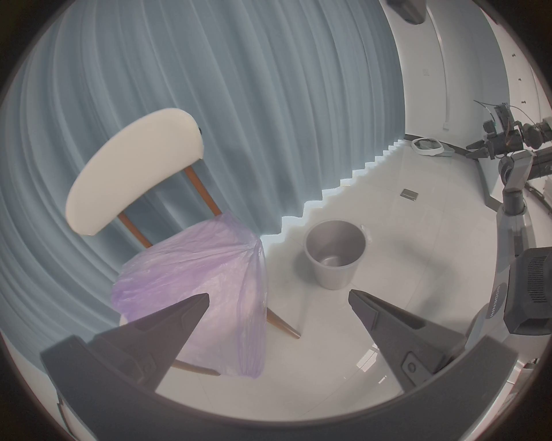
Question: Estimate how far from the lens the point at (224, 244) is.
Options: 30.4 cm | 7.6 cm | 19.1 cm | 12.0 cm
Answer: 30.4 cm

Question: Do you think the point at (376, 126) or the point at (314, 246) is closer to the camera?
Options: the point at (314, 246) | the point at (376, 126)
Answer: the point at (314, 246)

Question: The point at (382, 245) is how far from the camera?
Options: 100.0 cm | 152.6 cm | 65.5 cm | 233.0 cm
Answer: 65.5 cm

Question: Am I right that the point at (403, 155) is closer to the camera than the point at (155, 274), or not?
Options: Yes | No
Answer: No

Question: Taking depth into account, what's the distance between the point at (377, 276) and the point at (382, 245)?
Options: 17.7 cm | 27.3 cm | 11.5 cm
Answer: 17.7 cm

Question: How far into the scene is the point at (377, 276), counting from the camera?
Options: 99.6 cm | 56.0 cm | 31.5 cm
Answer: 56.0 cm

Question: Estimate the true distance between the point at (155, 274) and the point at (403, 155).
Options: 403.3 cm | 108.6 cm | 209.2 cm | 777.4 cm
Answer: 209.2 cm

